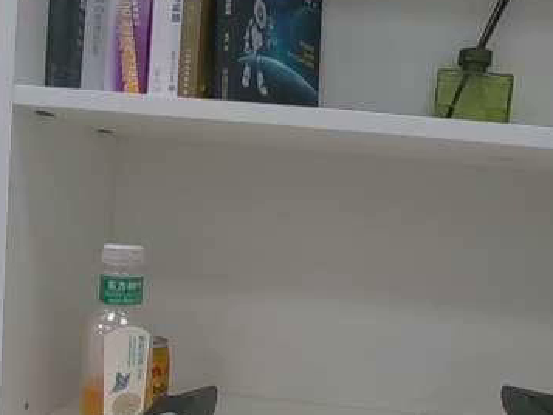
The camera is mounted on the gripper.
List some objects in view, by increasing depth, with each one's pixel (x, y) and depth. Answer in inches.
orange can: [158, 383], 25.9 in
green glass diffuser bottle: [467, 90], 28.1 in

